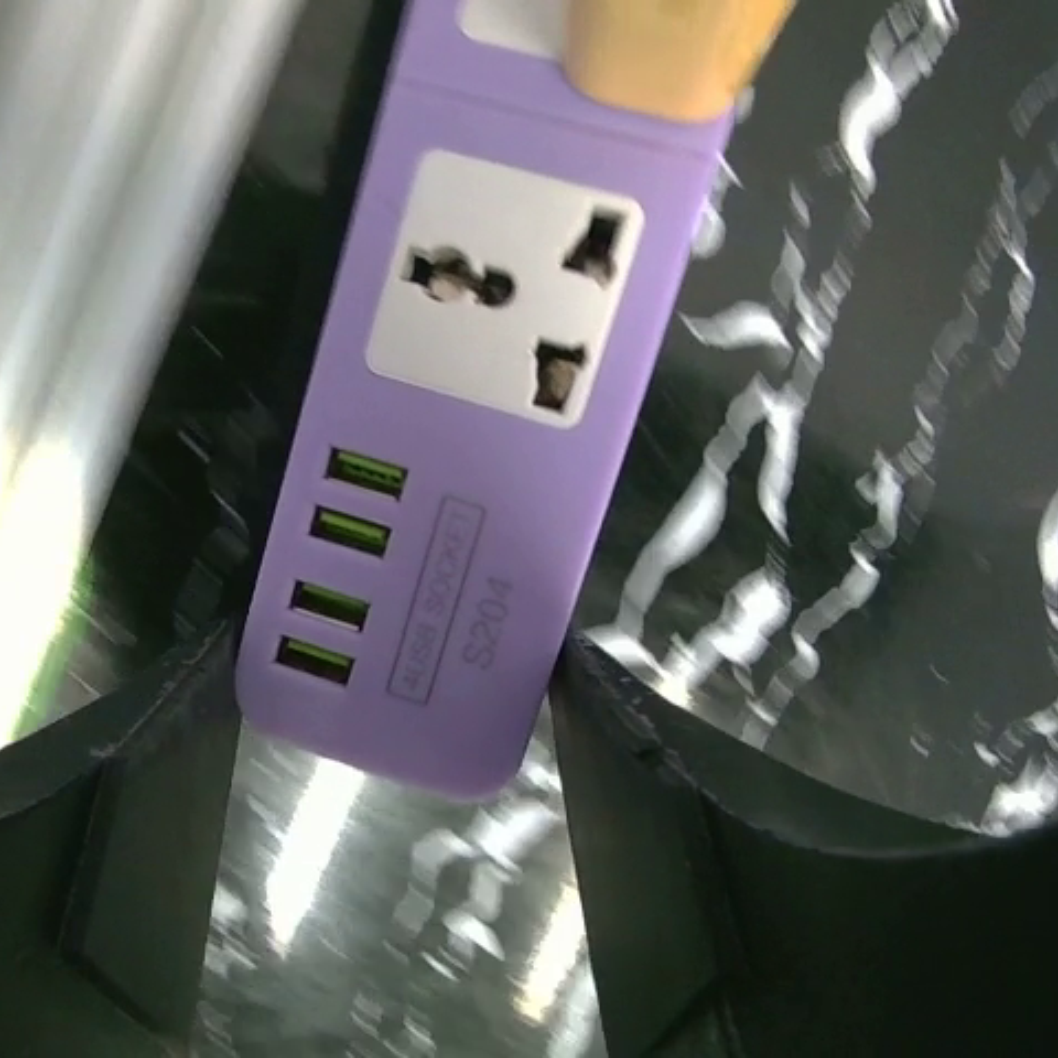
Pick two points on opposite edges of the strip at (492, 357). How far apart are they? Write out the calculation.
True size ~ 4.9 cm
Endpoints: (329, 300), (637, 409)
Size in pixels = sqrt((637 - 329)**2 + (409 - 300)**2) = 327 px
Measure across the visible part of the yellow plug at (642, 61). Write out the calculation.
True size ~ 2.6 cm
Endpoints: (563, 61), (759, 61)
Size in pixels = 759 - 563 = 196 px
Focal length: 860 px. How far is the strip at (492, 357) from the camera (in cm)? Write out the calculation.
Distance = focal length * true size / size in pixels = 860 * 4.9 / 327 = 12.9 cm
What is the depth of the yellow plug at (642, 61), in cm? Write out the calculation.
Distance = focal length * true size / size in pixels = 860 * 2.6 / 196 = 11.4 cm
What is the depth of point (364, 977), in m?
0.189
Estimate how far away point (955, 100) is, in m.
0.180
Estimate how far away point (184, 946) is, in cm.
10.6
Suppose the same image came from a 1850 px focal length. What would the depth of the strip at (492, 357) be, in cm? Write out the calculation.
Distance = focal length * true size / size in pixels = 1850 * 4.9 / 327 = 27.7 cm
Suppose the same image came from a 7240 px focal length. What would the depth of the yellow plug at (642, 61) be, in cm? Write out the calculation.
Distance = focal length * true size / size in pixels = 7240 * 2.6 / 196 = 96.0 cm
